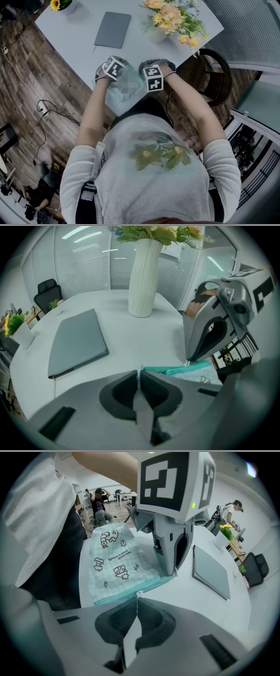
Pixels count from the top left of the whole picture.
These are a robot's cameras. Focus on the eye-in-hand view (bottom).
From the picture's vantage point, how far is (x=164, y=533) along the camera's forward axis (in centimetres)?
7.6

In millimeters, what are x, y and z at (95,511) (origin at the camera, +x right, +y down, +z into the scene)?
(-1169, -1408, 1285)

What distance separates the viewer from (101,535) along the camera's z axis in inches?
4.37

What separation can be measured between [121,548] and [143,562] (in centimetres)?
6.0

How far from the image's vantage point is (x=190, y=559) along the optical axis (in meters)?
0.187

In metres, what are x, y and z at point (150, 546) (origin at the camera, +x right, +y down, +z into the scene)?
(0.034, -0.055, 0.195)

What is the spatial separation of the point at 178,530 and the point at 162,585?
0.110 meters

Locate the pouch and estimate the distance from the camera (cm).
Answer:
[115,562], 12.2 cm

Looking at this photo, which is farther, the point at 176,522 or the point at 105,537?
the point at 105,537

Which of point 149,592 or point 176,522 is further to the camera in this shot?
point 149,592

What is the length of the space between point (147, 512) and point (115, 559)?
0.098m

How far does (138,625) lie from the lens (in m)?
0.093

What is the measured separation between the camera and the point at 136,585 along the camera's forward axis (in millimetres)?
112

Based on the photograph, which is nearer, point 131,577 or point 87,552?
point 131,577

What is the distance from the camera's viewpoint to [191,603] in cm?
11.6

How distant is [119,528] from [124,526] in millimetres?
16

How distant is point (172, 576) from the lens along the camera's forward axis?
138 mm

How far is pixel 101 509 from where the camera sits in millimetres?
1300
